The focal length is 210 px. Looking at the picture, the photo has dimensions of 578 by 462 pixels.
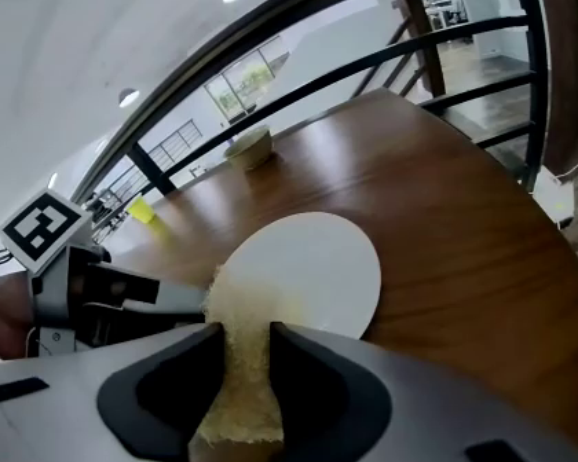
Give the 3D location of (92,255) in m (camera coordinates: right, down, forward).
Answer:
(-0.143, 0.021, 0.112)

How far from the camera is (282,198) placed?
287 millimetres

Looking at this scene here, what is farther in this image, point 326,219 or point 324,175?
point 324,175

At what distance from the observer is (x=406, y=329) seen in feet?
0.400

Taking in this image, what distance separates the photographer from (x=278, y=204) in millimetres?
283

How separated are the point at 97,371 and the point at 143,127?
30.49 inches

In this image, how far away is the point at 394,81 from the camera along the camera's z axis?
1708 mm

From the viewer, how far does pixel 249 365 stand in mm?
104

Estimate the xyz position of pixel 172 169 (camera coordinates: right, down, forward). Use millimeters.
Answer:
(-442, -237, 695)

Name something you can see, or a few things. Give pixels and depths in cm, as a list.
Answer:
- yellow sponge (244, 340): 10.5 cm
- plate (319, 270): 17.5 cm

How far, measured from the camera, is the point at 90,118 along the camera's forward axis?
2971 mm

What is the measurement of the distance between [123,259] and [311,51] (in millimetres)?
2148

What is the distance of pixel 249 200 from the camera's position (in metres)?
0.327

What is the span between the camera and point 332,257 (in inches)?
6.99

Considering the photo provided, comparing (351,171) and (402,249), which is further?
(351,171)

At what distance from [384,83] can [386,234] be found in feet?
7.466

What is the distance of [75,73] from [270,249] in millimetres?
5477

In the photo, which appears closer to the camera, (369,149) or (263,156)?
(369,149)
